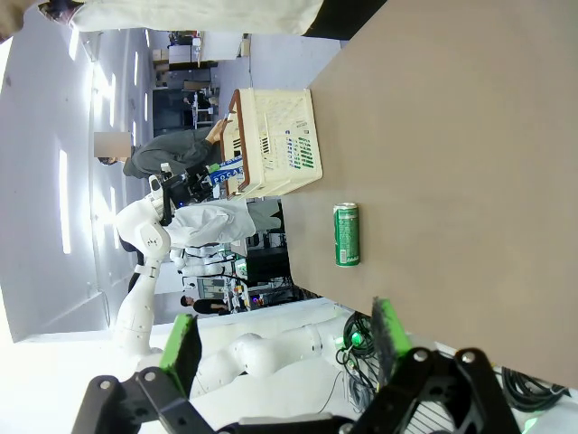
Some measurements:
How far does the surface at (318,136) lie from the point of view of this shot?
Answer:
Roughly 0.83 m.
Along the viewing direction, how far away is the surface at (78,254)?
Answer:
It's about 3.04 m away.
If I'm looking through this camera, how far away is the surface at (43,108)?
Answer:
Close to 2.31 m.
Which object has the greater depth, the green can at (348,233) or the surface at (118,67)?
Answer:
The surface at (118,67) lies farther out.
Which of these is closer to the viewer: the surface at (517,234) or the surface at (60,372)?
Answer:
The surface at (517,234) is nearer.
I want to know how far the surface at (67,77) is from the camera.
Answer:
Approximately 2.80 m.
How far from the green can at (348,233) is the surface at (43,108)?
Answer:
About 3.12 m apart.
